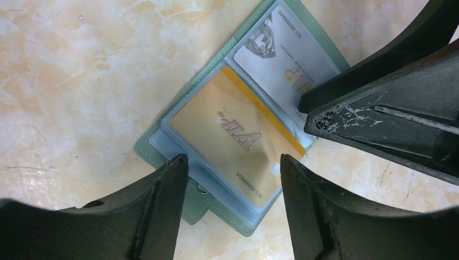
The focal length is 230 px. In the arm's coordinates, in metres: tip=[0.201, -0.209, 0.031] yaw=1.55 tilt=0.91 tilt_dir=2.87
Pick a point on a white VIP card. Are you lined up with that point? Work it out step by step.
White VIP card: at (281, 56)
Going straight down, the gripper lands at: (224, 157)
Error right in the image: about 0.043 m
Error up in the image: about 0.075 m
Image right, in the arm's axes = (cos(yaw), sin(yaw)) = (cos(1.55), sin(1.55)) = (0.021, 1.000)
Image up, in the arm's axes = (-sin(yaw), cos(yaw)) = (-1.000, 0.021)
Move = error right * image right + error up * image up = 0.043 * (0.021, 1.000) + 0.075 * (-1.000, 0.021) = (-0.074, 0.045) m
Target = tip + move = (0.201, -0.209) + (-0.074, 0.045) = (0.127, -0.164) m
Distance to move = sqrt((-0.074)^2 + 0.045^2) = 0.087 m
Lined up (within 0.02 m)? 0.087 >= 0.02, so no
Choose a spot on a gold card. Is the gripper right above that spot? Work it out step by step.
Gold card: at (225, 122)
Going straight down, the gripper lands at: (224, 157)
Error right in the image: about -0.001 m
Error up in the image: about 0.025 m
Image right, in the arm's axes = (cos(yaw), sin(yaw)) = (cos(1.55), sin(1.55)) = (0.021, 1.000)
Image up, in the arm's axes = (-sin(yaw), cos(yaw)) = (-1.000, 0.021)
Move = error right * image right + error up * image up = -0.001 * (0.021, 1.000) + 0.025 * (-1.000, 0.021) = (-0.025, 0.000) m
Target = tip + move = (0.201, -0.209) + (-0.025, 0.000) = (0.176, -0.209) m
Distance to move = sqrt((-0.025)^2 + 0.000^2) = 0.025 m
Lined up (within 0.02 m)? 0.025 >= 0.02, so no
